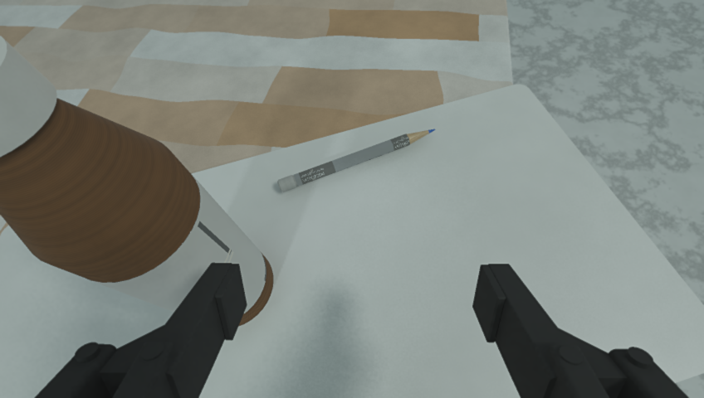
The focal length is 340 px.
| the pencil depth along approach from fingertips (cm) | 13.9 |
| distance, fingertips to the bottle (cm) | 7.9 |
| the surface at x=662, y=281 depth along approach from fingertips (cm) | 6.5 |
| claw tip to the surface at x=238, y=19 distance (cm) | 35.3 |
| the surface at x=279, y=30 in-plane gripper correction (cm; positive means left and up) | [+8.2, +7.8] |
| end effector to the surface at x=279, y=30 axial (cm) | 29.5 |
